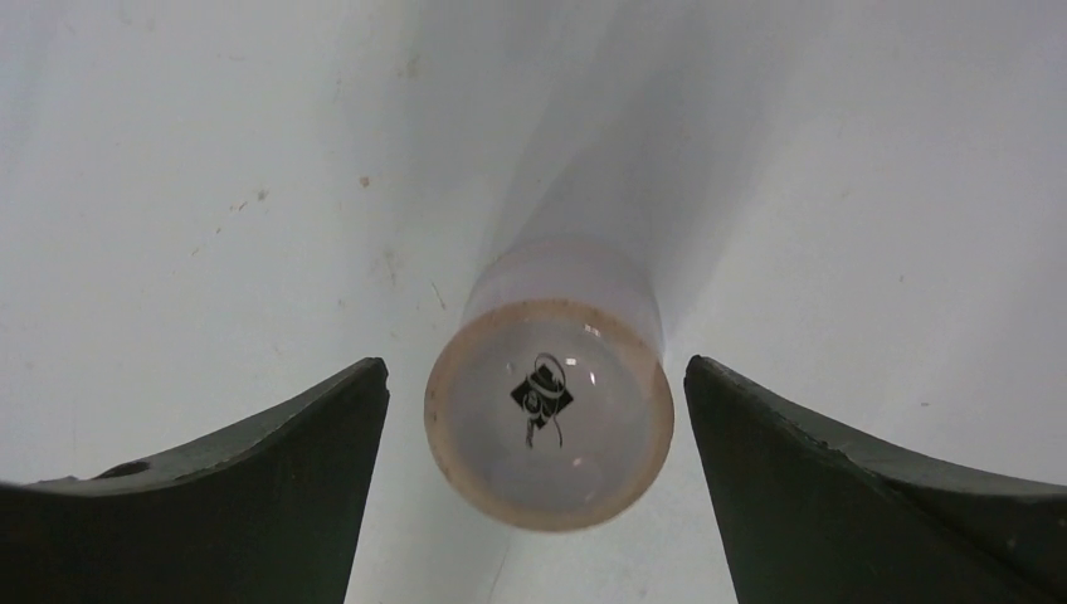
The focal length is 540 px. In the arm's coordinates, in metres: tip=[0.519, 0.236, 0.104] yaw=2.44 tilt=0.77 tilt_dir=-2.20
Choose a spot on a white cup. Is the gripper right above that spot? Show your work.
White cup: pixel (550, 405)
Going straight down, the gripper lands at: (536, 366)
Offset right in the picture ~ 0.004 m
Offset up in the picture ~ -0.011 m
Picture right, in the arm's axes = (cos(yaw), sin(yaw)) = (cos(2.44), sin(2.44)) = (-0.764, 0.645)
Picture up, in the arm's axes = (-sin(yaw), cos(yaw)) = (-0.645, -0.764)
Move = offset right * picture right + offset up * picture up = 0.004 * (-0.764, 0.645) + (-0.011) * (-0.645, -0.764) = (0.004, 0.011) m
New position = tip + move = (0.519, 0.236) + (0.004, 0.011) = (0.523, 0.247) m
Distance to move = sqrt(0.004**2 + 0.011**2) = 0.012 m
Lined up (within 0.02 m)? 0.012 < 0.02, so yes
